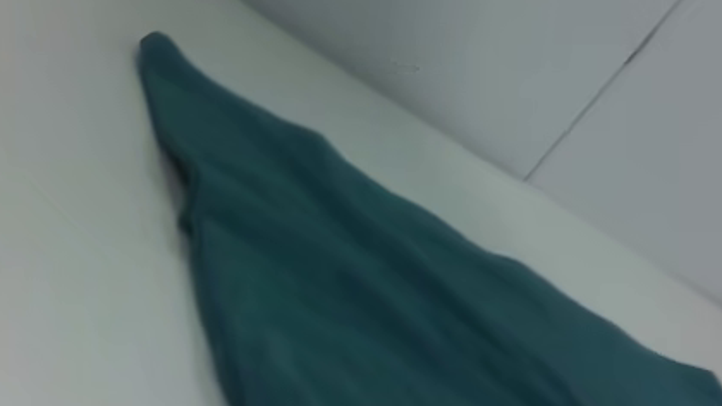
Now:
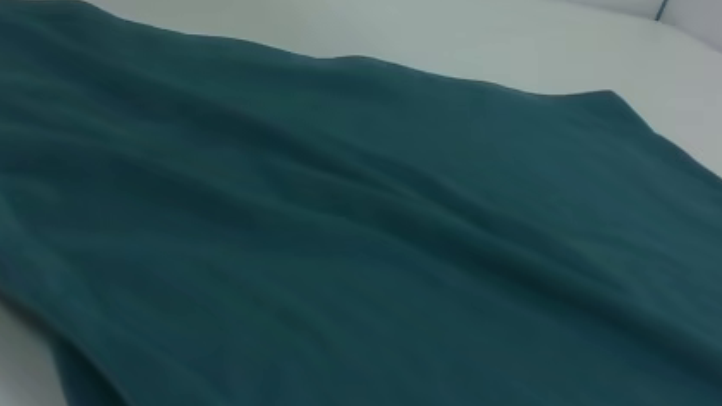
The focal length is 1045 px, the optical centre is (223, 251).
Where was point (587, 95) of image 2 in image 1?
[692, 368]
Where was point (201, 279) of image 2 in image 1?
[392, 382]
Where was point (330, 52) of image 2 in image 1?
[493, 249]
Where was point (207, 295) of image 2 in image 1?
[395, 394]
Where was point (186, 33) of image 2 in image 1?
[390, 190]
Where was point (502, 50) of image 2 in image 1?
[628, 303]
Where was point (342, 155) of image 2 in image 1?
[499, 334]
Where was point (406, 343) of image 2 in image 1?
out of view
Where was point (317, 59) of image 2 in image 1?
[485, 250]
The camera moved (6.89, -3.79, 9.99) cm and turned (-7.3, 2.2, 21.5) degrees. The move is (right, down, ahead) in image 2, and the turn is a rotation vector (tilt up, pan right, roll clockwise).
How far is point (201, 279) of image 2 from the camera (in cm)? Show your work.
In image 1: (392, 382)
Lens distortion: small
With the camera's turn undone = (392, 382) rotated by (7.3, -2.2, -21.5) degrees = (363, 188)
Parallax in x = 363 - 201 = 162 px
Pixels from centre = 363 - 223 = 140 px
Depth = (focal length × move right - pixels from centre × move ahead) / parallax = (1045 × 6.89 - 140 × 9.99) / 162 = (7200.05 - 1398.6) / 162 = 5801.45 / 162 = 35.8 cm
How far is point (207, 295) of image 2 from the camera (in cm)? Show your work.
In image 1: (395, 394)
Lens distortion: small
With the camera's turn undone = (395, 394) rotated by (7.3, -2.2, -21.5) degrees = (369, 198)
Parallax in x = 369 - 207 = 162 px
Pixels from centre = 369 - 223 = 146 px
Depth = (focal length × move right - pixels from centre × move ahead) / parallax = (1045 × 6.89 - 146 × 9.99) / 162 = (7200.05 - 1458.54) / 162 = 5741.51 / 162 = 35.4 cm
